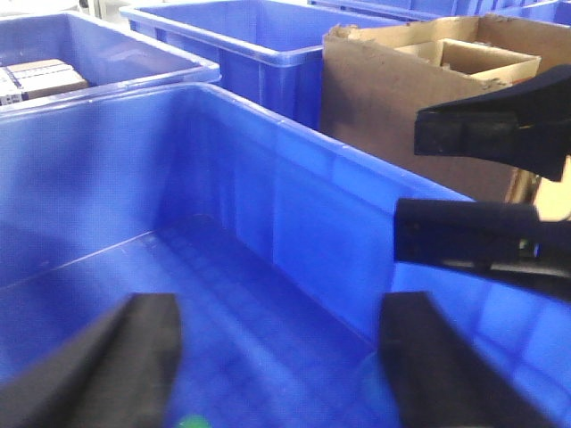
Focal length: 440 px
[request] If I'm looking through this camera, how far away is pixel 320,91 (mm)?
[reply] 636
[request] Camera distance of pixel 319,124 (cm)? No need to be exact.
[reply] 65
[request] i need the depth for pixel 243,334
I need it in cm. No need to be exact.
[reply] 38
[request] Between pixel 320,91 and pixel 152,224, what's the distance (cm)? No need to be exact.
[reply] 31
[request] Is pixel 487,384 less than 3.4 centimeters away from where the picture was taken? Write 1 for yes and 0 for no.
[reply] 0
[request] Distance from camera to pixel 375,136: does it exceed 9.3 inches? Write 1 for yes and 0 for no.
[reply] 1
